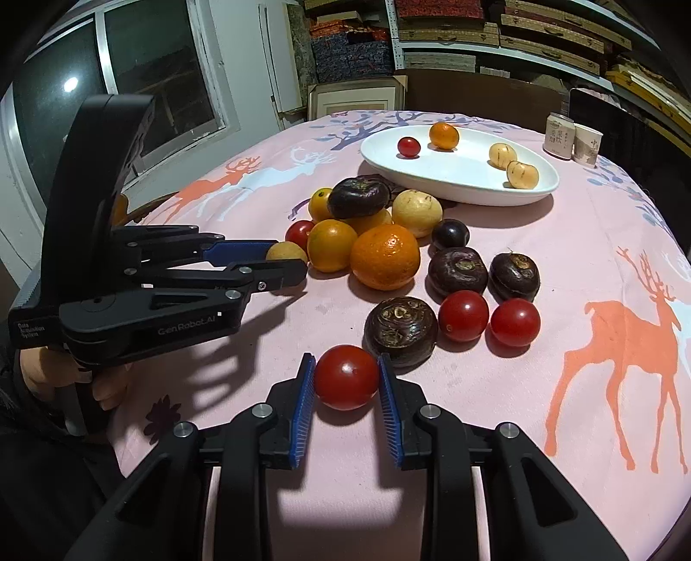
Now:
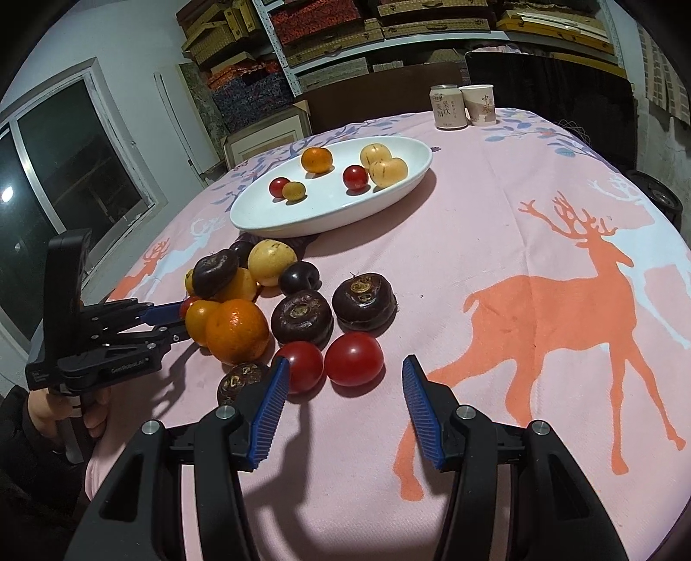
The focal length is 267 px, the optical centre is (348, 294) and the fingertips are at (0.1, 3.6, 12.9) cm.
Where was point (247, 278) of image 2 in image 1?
[388, 219]
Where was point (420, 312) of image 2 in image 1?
[553, 302]
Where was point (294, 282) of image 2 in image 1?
[452, 237]
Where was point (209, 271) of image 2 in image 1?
[354, 194]
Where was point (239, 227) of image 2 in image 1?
[376, 164]
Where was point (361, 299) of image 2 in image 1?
[523, 273]
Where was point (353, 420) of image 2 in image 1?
[511, 377]
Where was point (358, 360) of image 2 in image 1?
[524, 324]
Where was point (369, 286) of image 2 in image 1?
[527, 265]
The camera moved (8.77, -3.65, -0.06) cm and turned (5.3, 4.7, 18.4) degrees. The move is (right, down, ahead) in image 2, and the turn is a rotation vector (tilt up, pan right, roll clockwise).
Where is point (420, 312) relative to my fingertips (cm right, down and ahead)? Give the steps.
In image 1: (553, 302)
Lens distortion: too large to triangulate
Estimated depth ~ 16.1 cm
Right of the camera ~ 4.5 cm
Down from the camera ~ 1.1 cm
Offset = (right, down, depth) - fingertips = (4.5, 1.1, 16.1) - (0.1, 3.6, 12.9) = (4.4, -2.5, 3.2) cm
Would the fingertips close on that exact spot? no
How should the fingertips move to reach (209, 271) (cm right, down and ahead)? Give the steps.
In image 1: (354, 194)
Lens distortion: too large to triangulate
Estimated depth ~ 18.8 cm
Right of the camera ~ -10.9 cm
Down from the camera ~ -1.8 cm
Offset = (right, down, depth) - fingertips = (-10.9, -1.8, 18.8) - (0.1, 3.6, 12.9) = (-11.0, -5.4, 5.9) cm
Would the fingertips close on that exact spot? no
